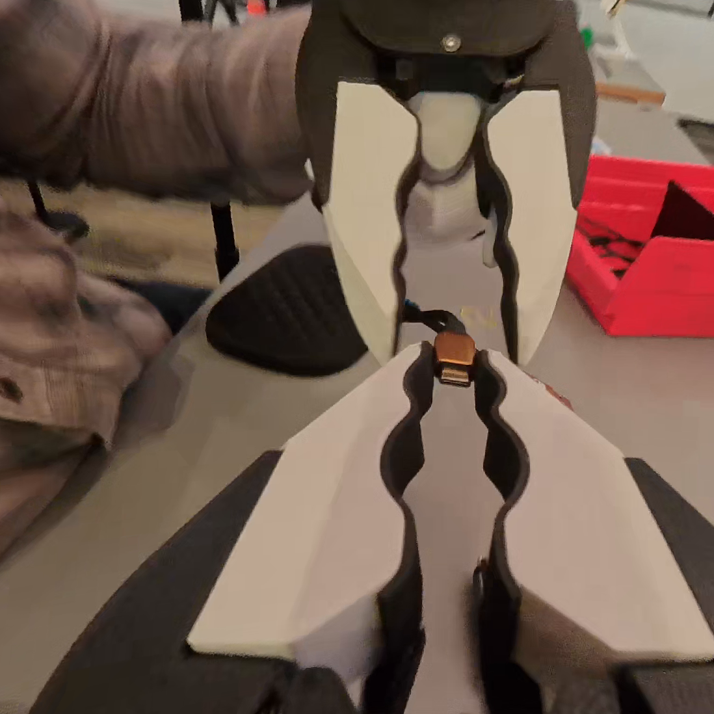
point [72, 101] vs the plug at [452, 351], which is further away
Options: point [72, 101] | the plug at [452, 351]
point [72, 101]
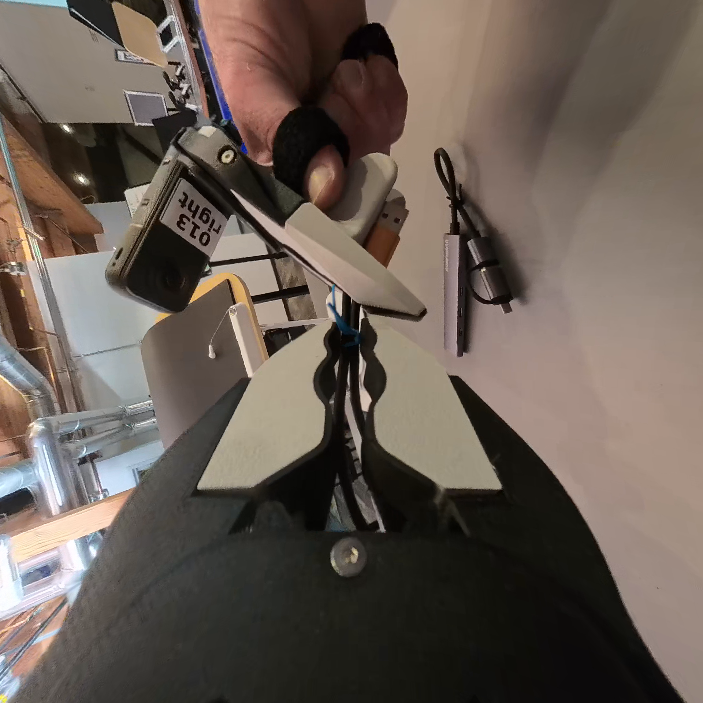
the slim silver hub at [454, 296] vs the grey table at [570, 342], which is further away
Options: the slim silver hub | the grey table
the slim silver hub
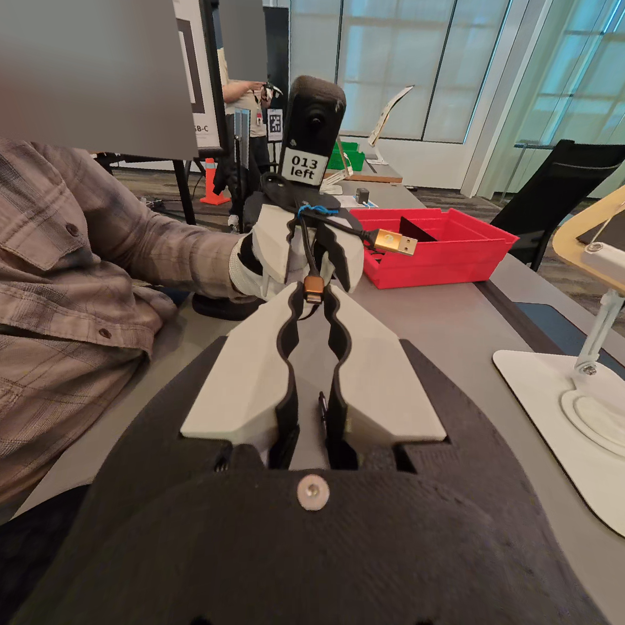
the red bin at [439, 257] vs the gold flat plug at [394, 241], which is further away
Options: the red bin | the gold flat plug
the red bin
